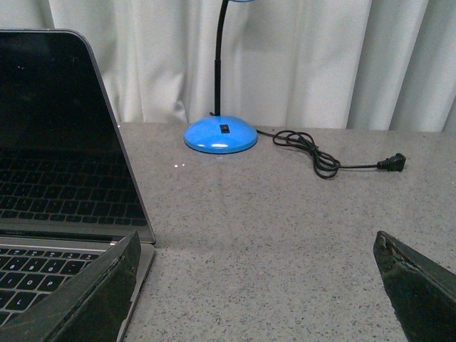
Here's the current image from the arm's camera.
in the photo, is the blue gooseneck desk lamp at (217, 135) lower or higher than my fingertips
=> In the photo, the blue gooseneck desk lamp at (217, 135) appears higher than the fingertips.
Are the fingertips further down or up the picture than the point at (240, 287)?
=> In the picture, the fingertips appear further up.
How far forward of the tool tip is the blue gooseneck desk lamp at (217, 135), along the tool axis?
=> The along-axis distance from the fingertips to the blue gooseneck desk lamp at (217, 135) works out to 404 millimeters.
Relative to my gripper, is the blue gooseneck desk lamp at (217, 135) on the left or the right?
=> The lateral correction needed for the blue gooseneck desk lamp at (217, 135) is to the left.
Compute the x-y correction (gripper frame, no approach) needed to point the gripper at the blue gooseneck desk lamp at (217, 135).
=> The alignment correction needed for the blue gooseneck desk lamp at (217, 135) in the gripper's own frame is 29 millimeters left and 126 millimeters down.
